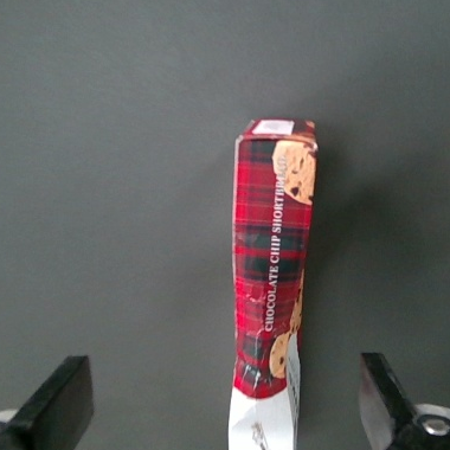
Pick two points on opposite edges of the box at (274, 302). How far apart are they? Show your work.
True size ~ 4.2 cm
Edge pixels: (235, 301), (300, 304)
Size in pixels = sqrt((300 - 235)**2 + (304 - 301)**2) = 65 px
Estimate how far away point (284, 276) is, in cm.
26.6
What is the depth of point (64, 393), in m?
0.127
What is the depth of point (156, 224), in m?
0.344
